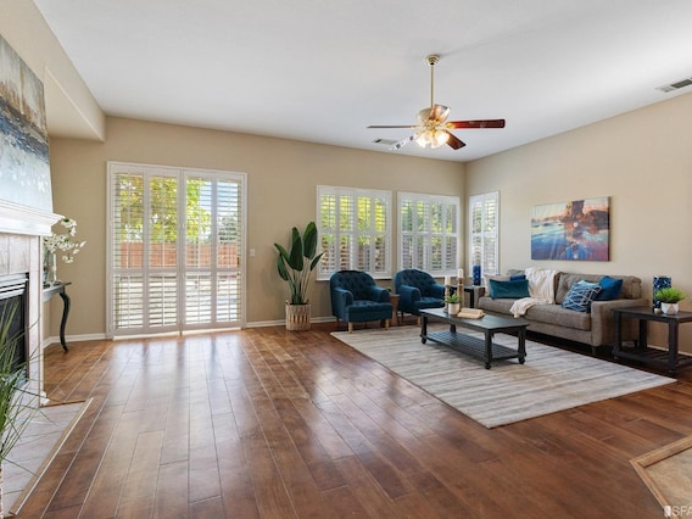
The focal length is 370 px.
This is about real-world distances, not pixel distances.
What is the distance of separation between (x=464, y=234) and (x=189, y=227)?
5.32 meters

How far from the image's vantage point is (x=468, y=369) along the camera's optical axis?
388cm

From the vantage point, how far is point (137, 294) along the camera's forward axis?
532cm

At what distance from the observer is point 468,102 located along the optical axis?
4.68 metres

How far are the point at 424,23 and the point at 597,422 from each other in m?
3.34

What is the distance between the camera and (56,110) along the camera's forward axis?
3943mm

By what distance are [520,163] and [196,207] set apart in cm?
543

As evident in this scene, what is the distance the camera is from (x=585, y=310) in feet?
15.3

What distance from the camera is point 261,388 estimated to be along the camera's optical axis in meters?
3.37

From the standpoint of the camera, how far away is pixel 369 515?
1747mm

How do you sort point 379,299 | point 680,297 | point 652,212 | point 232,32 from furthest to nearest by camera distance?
point 379,299 > point 652,212 > point 680,297 > point 232,32

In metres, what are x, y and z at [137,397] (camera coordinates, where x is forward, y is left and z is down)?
(3.14, 1.77, 1.17)

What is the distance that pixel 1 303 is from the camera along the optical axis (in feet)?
8.26

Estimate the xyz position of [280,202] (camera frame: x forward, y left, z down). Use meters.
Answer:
(6.16, 1.08, -0.94)

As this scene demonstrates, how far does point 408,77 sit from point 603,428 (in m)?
3.60

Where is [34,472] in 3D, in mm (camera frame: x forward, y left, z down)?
(2058, 1734, 1184)

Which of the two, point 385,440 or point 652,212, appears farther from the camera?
point 652,212

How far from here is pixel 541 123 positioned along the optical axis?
5.39 m

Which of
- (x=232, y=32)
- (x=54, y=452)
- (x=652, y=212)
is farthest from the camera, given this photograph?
(x=652, y=212)

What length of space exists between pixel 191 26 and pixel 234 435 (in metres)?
3.23

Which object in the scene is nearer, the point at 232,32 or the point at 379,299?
the point at 232,32

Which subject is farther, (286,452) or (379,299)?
(379,299)

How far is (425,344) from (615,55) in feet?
12.0
